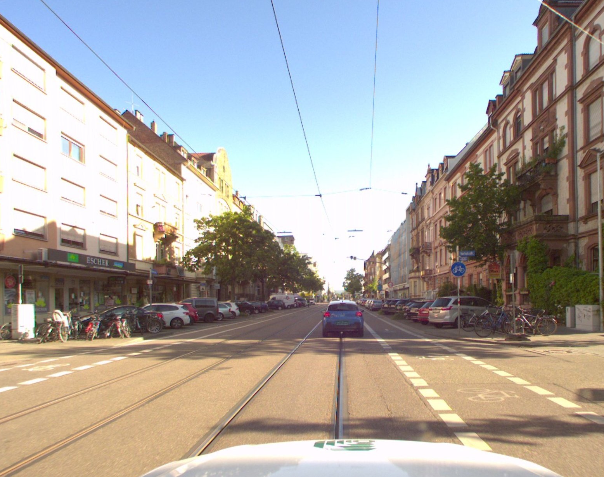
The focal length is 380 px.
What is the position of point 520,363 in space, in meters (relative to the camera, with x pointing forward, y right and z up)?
(7.83, 5.02, -2.80)

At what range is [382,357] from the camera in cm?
920

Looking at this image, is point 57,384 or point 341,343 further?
point 341,343

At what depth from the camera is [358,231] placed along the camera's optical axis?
133 feet

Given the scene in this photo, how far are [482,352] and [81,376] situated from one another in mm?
9767

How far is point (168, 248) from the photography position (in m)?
39.2

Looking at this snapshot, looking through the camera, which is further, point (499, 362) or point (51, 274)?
point (51, 274)

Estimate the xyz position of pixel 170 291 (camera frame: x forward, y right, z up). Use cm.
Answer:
(3900, -1297, -553)

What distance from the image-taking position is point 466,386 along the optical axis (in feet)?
19.3

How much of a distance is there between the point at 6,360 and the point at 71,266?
12320mm

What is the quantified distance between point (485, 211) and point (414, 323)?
822 cm

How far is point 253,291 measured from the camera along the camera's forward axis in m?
73.9

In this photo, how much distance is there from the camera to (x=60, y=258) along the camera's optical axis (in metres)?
21.8

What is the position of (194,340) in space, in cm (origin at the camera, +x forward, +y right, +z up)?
(1515, -423, -409)

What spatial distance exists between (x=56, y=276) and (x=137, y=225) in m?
9.75

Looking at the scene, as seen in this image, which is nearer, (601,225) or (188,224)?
(601,225)

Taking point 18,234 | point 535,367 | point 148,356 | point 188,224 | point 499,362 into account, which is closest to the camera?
point 535,367

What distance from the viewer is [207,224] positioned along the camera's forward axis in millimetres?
37952

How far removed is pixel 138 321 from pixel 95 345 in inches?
113

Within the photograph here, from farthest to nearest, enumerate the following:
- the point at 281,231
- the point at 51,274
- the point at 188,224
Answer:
the point at 188,224 > the point at 281,231 > the point at 51,274

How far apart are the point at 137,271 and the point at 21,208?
38.6 feet

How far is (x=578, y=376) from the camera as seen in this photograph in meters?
6.49

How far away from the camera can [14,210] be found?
21.8m
